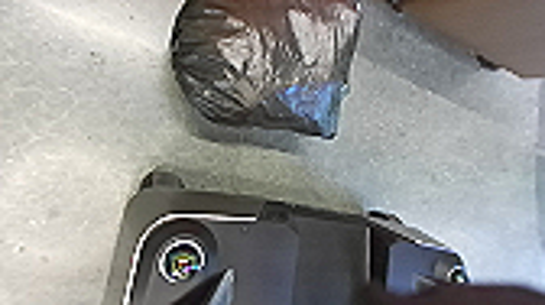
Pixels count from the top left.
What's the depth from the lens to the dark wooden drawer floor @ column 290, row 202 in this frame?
no dark wooden drawer floor in this image
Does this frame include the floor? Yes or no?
yes
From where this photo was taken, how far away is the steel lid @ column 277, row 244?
not found
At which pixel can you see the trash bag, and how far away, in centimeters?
column 261, row 66, 49.8 cm
